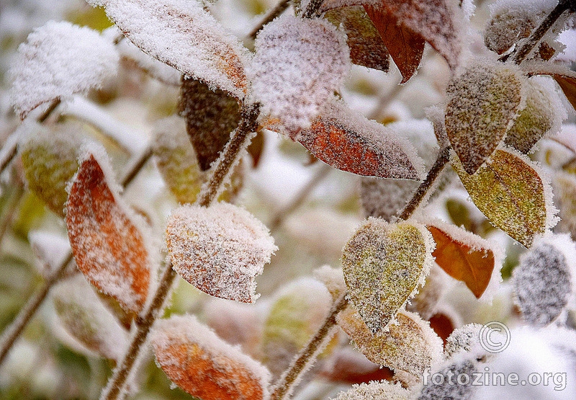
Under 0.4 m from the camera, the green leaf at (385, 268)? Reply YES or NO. YES
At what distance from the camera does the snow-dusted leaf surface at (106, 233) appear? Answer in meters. 0.217 m
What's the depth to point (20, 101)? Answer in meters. 0.201 m
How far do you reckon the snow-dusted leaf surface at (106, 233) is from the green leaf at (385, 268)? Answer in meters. 0.078 m
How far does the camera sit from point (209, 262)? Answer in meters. 0.190 m
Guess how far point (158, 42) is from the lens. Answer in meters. 0.182 m
